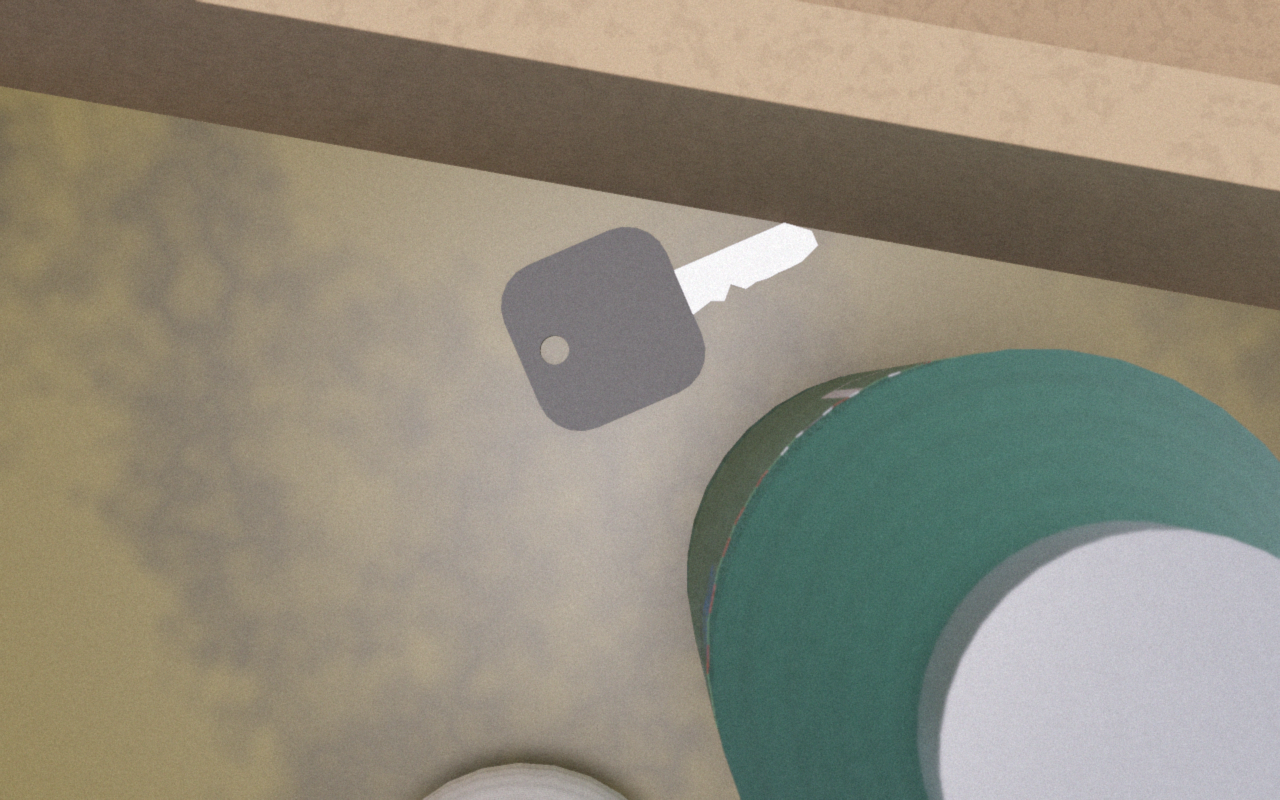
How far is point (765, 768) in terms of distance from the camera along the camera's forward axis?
0.20 metres

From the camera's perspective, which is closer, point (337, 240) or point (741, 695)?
point (741, 695)

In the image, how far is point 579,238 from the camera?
0.33 m

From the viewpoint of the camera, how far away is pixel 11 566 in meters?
0.33

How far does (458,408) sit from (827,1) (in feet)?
0.25

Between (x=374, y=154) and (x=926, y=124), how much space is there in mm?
136

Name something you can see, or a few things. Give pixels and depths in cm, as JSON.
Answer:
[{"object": "key", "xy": [627, 317], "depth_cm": 32.8}]

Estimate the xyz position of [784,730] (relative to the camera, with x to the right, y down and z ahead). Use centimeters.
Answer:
(1.2, 2.7, 19.8)

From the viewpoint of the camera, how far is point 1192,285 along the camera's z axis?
0.32 m

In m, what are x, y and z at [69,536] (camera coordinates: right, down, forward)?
(-0.079, 0.019, 0.331)

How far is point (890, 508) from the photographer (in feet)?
0.63

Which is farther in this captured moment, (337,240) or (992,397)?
(337,240)

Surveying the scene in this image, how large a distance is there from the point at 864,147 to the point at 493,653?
123 millimetres

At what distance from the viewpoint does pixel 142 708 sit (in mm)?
331

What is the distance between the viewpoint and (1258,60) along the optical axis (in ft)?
1.08

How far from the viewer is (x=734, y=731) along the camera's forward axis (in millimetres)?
207

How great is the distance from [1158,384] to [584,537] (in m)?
0.14

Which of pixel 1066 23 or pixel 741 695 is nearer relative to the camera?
pixel 741 695
